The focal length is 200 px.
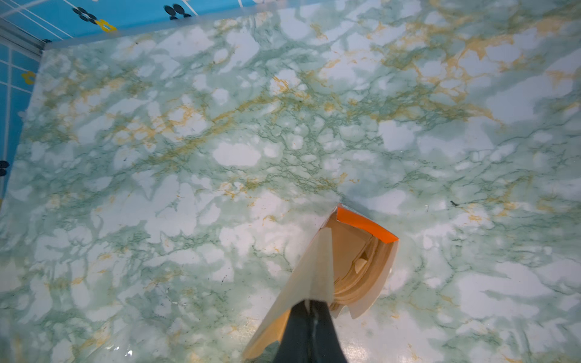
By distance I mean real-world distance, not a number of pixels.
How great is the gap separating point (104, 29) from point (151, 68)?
0.708ft

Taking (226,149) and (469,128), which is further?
(226,149)

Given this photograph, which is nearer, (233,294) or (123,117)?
(233,294)

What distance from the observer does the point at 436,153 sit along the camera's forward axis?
0.26 metres

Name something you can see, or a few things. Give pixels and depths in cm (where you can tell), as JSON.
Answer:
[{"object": "brown paper coffee filter", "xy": [313, 273]}, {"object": "orange filter box", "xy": [364, 224], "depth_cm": 16.4}]

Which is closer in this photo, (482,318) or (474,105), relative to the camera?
(482,318)

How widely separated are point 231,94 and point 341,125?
19.8cm

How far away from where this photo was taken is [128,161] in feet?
1.23

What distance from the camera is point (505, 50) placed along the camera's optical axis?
264 mm

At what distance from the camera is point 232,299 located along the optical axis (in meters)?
0.29

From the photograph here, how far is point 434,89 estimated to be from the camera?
27.5 cm

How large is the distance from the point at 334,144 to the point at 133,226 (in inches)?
14.47

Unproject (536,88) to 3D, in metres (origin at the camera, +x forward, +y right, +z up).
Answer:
(0.249, 0.282, 0.103)

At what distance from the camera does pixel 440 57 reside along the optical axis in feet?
0.92

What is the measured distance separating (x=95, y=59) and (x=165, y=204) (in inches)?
14.68

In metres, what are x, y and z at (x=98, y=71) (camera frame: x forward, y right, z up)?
(0.431, -0.447, 0.210)

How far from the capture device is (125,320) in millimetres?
323

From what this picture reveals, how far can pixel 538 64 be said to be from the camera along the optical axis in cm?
25.2
